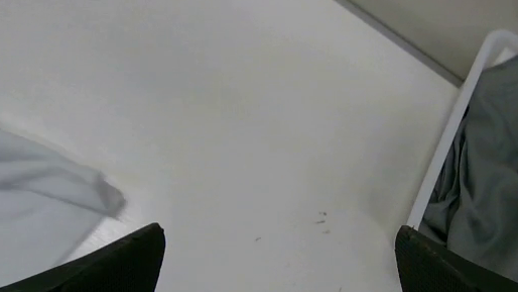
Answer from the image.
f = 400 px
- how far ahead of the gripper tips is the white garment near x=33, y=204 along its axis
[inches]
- around 6.2 inches
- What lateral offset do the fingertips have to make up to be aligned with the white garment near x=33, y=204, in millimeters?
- left by 262 millimeters
